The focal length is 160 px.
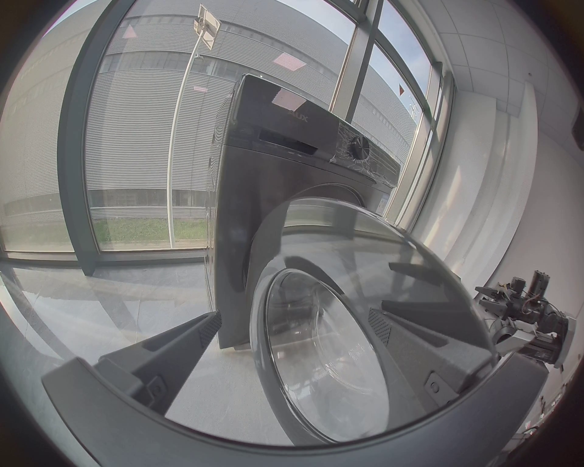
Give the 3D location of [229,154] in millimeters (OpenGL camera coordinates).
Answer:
(-96, 123, -222)

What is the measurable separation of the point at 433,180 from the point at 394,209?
2.658ft

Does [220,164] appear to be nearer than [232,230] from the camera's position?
Yes

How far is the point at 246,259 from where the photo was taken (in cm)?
34.4

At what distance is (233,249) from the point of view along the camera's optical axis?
315 mm

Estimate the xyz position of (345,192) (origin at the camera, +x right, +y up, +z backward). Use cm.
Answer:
(14.4, 10.6, -39.9)

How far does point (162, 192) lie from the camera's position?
0.669 meters

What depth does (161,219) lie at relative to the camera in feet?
2.373

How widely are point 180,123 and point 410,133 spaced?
227.1cm

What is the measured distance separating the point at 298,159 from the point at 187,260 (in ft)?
3.064

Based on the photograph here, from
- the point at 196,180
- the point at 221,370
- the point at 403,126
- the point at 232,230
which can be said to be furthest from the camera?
the point at 403,126

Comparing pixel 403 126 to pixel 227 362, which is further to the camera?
pixel 403 126

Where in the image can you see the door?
(364, 255)

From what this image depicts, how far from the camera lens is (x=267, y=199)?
297mm

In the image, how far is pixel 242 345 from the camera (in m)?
0.558

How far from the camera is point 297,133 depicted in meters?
0.247

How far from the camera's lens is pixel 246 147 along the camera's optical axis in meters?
0.228

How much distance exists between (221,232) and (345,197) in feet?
1.049
